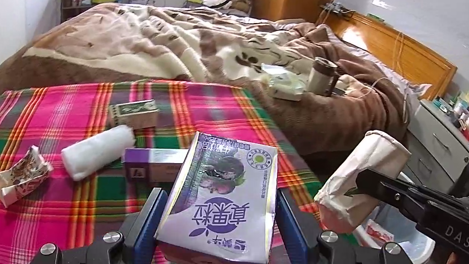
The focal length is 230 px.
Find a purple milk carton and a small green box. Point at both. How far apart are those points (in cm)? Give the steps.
Purple milk carton: at (224, 199), depth ~ 10.3 cm
Small green box: at (133, 114), depth ~ 30.5 cm
Difference in the image plane ~ 13.8 cm
Depth difference = 30.5 - 10.3 = 20.2 cm
Total distance = sqrt(difference in the image plane**2 + depth difference**2) = sqrt(13.8**2 + 20.2**2) = 24.5 cm
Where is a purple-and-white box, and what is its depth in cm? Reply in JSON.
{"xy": [153, 166], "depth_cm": 24.1}
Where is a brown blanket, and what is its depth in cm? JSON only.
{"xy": [187, 47], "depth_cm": 74.2}
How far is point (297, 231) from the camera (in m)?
0.08
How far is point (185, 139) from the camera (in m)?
0.33
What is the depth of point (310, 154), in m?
0.70
